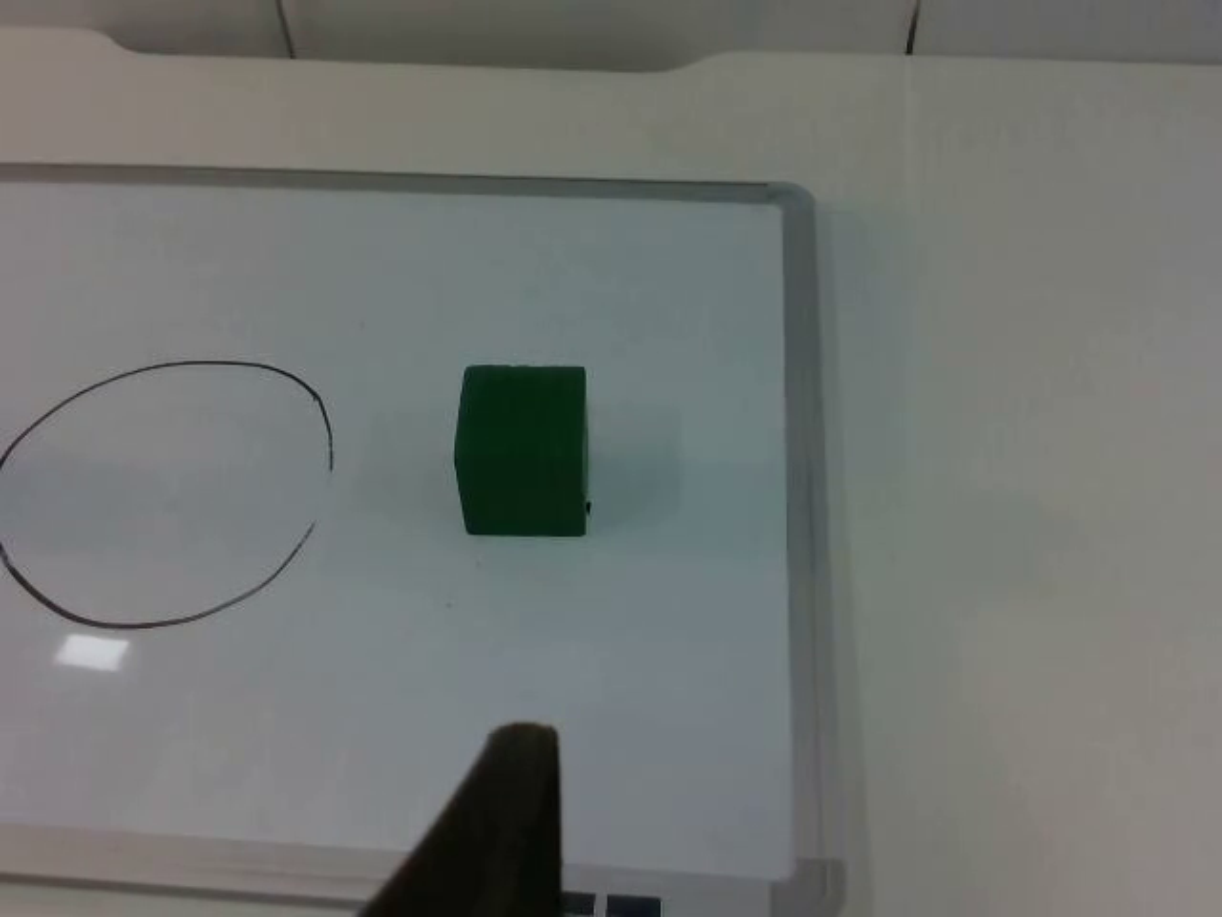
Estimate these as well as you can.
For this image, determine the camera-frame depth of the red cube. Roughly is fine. The camera can't see the red cube from here.
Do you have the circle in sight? yes
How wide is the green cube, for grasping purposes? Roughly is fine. approximately 0.05 m
